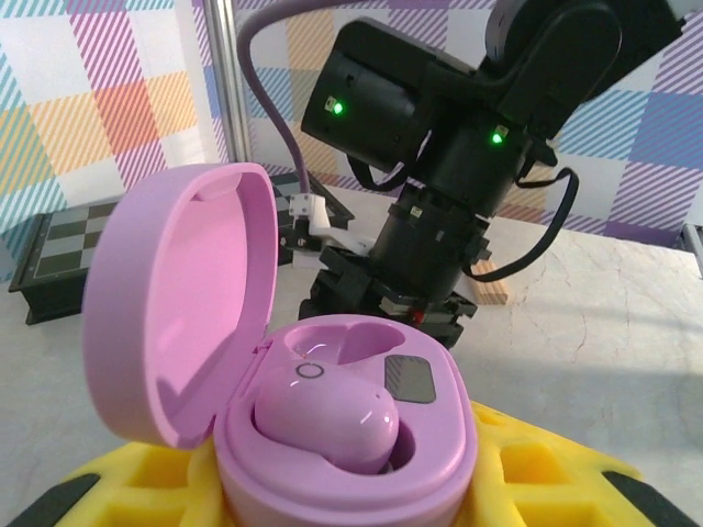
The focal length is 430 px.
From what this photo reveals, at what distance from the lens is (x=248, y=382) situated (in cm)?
7.4

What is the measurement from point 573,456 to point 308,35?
744 mm

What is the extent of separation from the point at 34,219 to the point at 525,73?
582 mm

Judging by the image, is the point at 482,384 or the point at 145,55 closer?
the point at 482,384

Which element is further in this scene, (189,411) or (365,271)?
(365,271)

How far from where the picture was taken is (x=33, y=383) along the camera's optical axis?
1.173 feet

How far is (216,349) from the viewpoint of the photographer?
0.274ft

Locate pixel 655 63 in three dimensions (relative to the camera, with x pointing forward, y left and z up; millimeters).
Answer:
(512, -372, 242)

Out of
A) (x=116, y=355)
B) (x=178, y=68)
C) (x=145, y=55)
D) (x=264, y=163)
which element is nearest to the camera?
(x=116, y=355)

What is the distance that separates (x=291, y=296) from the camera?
17.94 inches

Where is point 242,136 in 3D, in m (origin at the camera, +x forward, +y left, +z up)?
(0.814, 0.195, 0.243)

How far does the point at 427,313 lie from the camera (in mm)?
242

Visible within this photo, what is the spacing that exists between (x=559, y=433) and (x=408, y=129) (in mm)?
244

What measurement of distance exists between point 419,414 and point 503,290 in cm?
39.9

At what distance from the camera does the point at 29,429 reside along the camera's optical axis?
0.320 metres

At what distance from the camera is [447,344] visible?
27.8cm

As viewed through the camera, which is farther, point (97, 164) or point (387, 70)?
point (97, 164)

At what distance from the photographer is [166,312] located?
0.213 feet

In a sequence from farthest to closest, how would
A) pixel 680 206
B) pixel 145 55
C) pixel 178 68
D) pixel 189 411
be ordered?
pixel 178 68, pixel 145 55, pixel 680 206, pixel 189 411

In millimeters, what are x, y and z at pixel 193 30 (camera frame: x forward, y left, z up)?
(699, 248, 384)

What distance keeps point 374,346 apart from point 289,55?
0.730 meters

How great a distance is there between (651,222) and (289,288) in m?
0.510

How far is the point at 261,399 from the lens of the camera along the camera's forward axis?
0.061 meters
